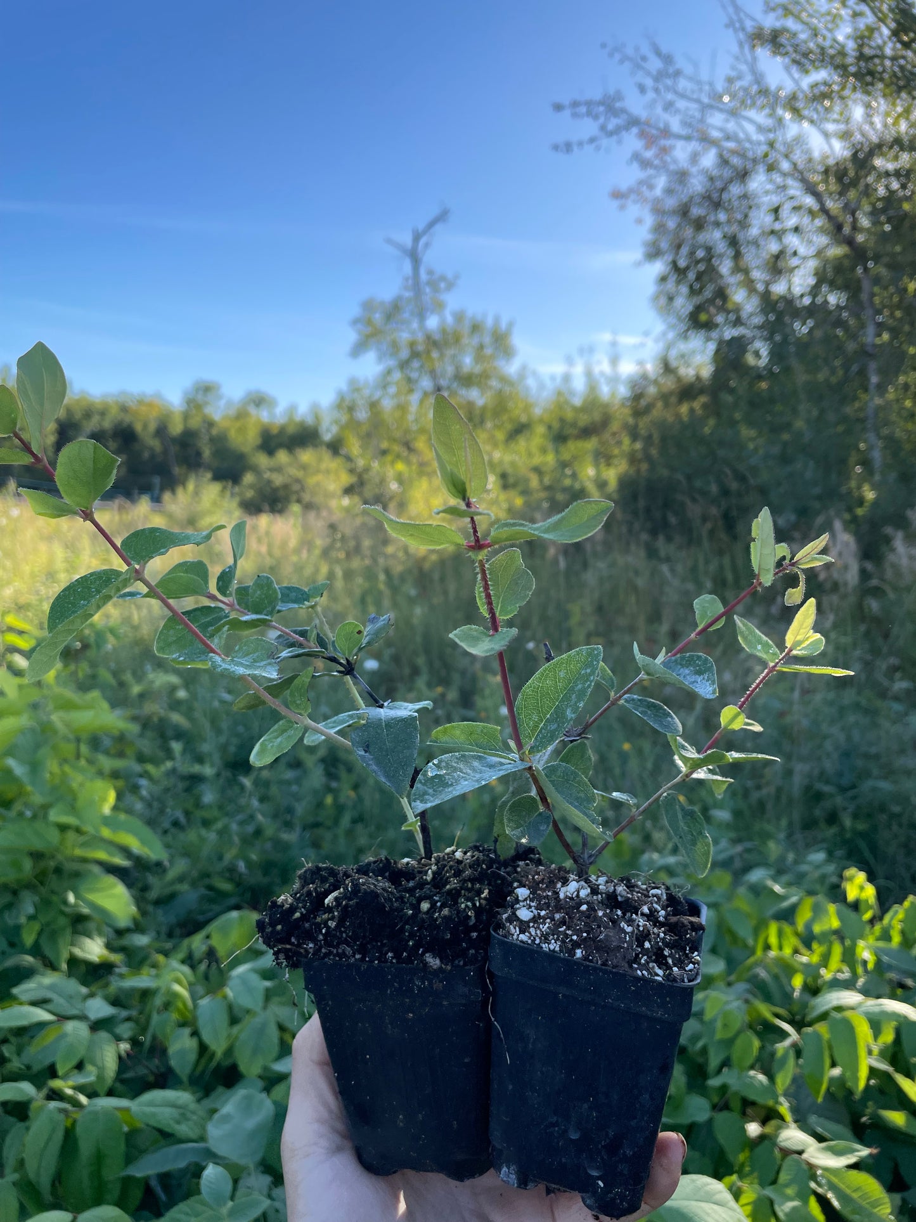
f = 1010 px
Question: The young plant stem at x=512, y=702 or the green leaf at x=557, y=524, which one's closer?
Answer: green leaf

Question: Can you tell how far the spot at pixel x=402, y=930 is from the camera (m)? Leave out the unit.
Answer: 0.336

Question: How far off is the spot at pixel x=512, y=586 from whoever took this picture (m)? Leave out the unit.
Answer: 0.330

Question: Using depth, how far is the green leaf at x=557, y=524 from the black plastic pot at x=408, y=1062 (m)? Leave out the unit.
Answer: 0.192

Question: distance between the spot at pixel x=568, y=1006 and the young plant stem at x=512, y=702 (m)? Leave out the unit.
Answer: 0.100

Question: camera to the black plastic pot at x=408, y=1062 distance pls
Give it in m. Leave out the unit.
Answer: 0.346

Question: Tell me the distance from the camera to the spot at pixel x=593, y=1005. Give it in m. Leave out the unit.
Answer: 0.324

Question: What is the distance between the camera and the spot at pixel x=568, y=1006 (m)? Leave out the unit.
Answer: 0.326

